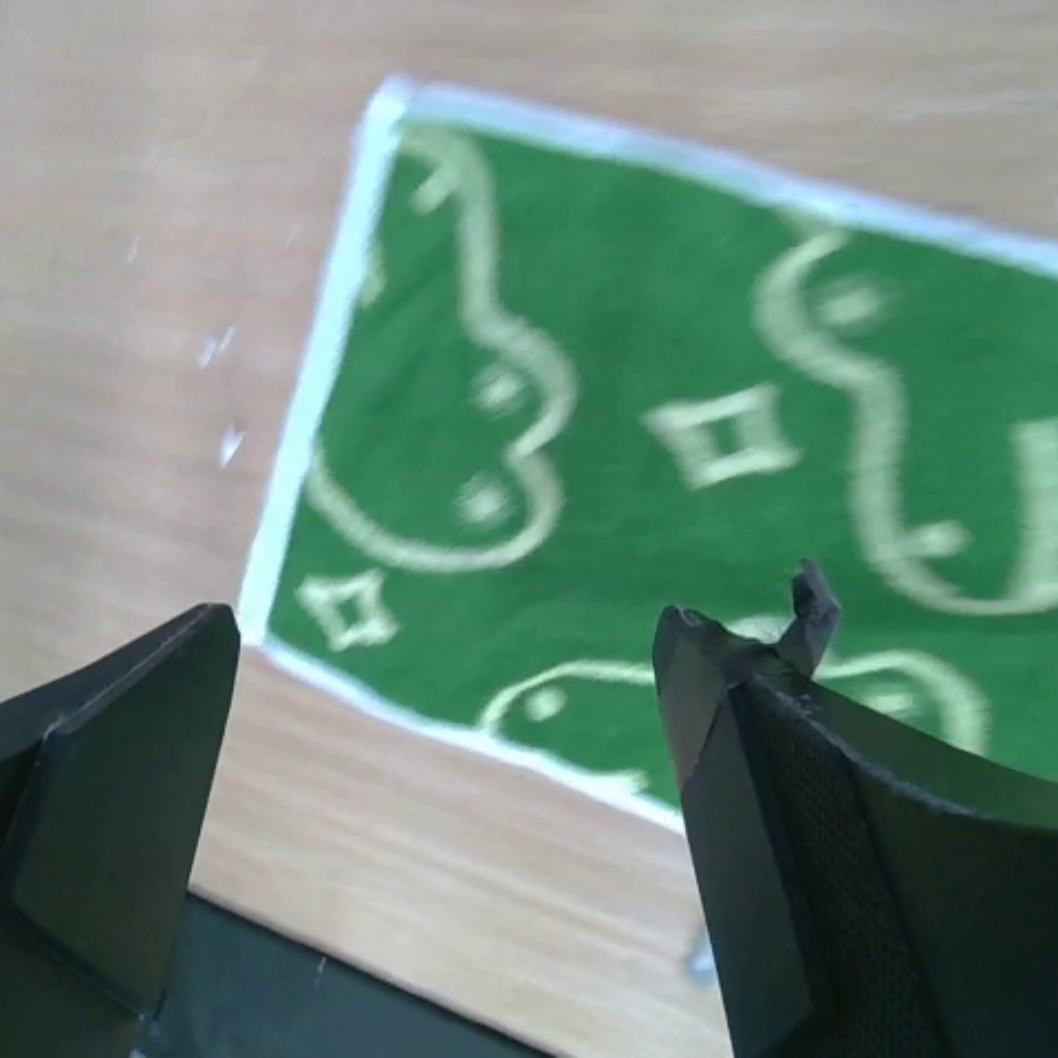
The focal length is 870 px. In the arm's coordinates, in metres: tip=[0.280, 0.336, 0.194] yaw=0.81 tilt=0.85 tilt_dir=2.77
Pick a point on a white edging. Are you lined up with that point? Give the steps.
White edging: pixel (494, 115)
Spot straight below the gripper: (643, 530)
Offset right in the picture ≈ -0.058 m
Offset up in the picture ≈ 0.149 m
Picture right, in the arm's axes = (cos(yaw), sin(yaw)) = (cos(0.81), sin(0.81)) = (0.689, 0.724)
Picture up, in the arm's axes = (-sin(yaw), cos(yaw)) = (-0.724, 0.689)
Move = offset right × picture right + offset up × picture up = -0.058 × (0.689, 0.724) + 0.149 × (-0.724, 0.689) = (-0.148, 0.061) m
Target = tip + move = (0.280, 0.336) + (-0.148, 0.061) = (0.132, 0.397) m
Distance to move = √((-0.148)² + 0.061²) = 0.160 m
Lined up (within 0.02 m)? 0.160 ≥ 0.02, so no
